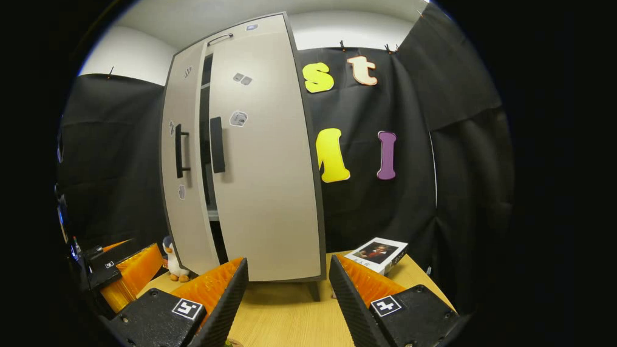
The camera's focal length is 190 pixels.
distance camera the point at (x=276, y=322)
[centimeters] It's 32.9 centimeters away.
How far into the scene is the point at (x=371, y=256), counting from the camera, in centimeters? Depth: 49.0 centimeters.
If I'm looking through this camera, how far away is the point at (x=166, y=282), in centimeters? 45.4 centimeters, roughly.
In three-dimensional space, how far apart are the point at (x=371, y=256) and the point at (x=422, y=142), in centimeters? That's roughly 82.0 centimeters.
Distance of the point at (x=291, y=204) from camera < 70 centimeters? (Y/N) Y
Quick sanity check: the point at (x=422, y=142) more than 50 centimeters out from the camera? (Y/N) Y
